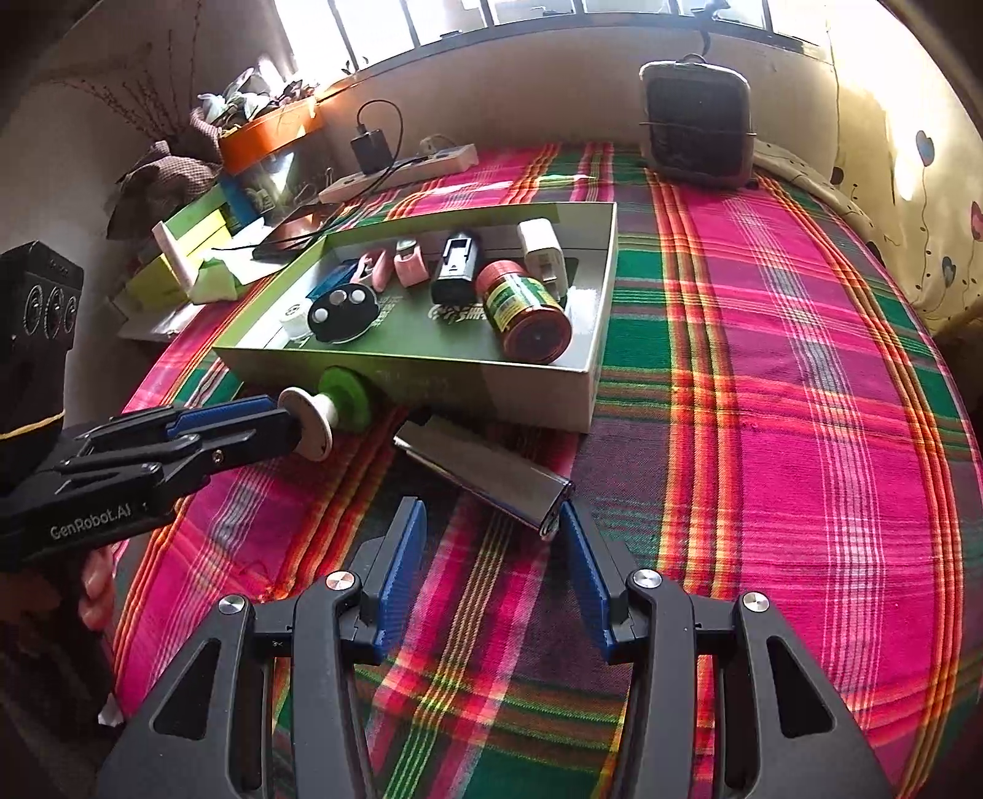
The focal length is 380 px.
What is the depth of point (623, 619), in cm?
6.9
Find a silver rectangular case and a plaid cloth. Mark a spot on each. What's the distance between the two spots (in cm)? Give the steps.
Silver rectangular case: at (486, 477), depth ≈ 13.3 cm
Plaid cloth: at (768, 431), depth ≈ 12.5 cm
Offset across the image ≈ 11.7 cm
Depth offset = 13.3 − 12.5 = 0.8 cm
Distance = √(offset across the image² + depth offset²) = √(11.7² + 0.8²) = 11.7 cm
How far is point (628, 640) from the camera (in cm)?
6.4
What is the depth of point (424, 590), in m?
0.12
